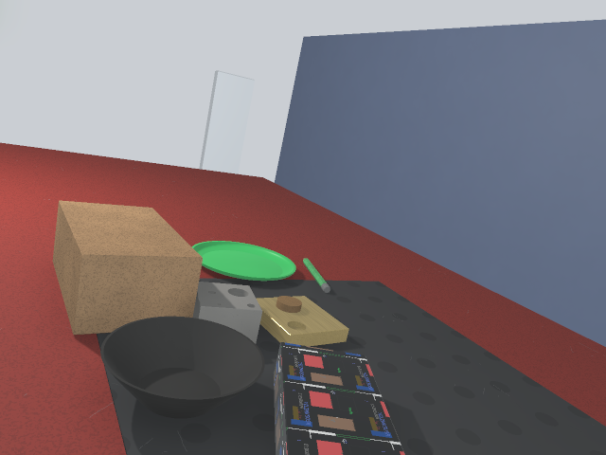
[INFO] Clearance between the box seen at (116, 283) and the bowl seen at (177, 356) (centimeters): 4.3 cm
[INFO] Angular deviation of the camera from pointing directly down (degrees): 77 deg
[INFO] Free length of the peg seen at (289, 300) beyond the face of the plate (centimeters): 0.8 cm
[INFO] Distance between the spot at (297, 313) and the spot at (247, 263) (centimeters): 19.1 cm
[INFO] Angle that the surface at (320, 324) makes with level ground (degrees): 0 deg
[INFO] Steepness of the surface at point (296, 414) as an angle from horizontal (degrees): 0 deg
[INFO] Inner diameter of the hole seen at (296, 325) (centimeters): 2.0 cm
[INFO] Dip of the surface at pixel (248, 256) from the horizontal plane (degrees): 2 deg
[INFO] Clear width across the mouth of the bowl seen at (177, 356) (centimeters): 11.5 cm
